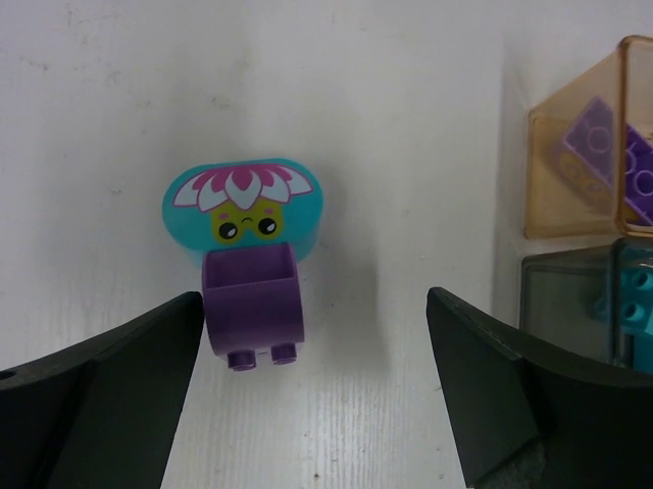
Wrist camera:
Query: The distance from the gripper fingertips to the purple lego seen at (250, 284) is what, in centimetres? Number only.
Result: 2.5
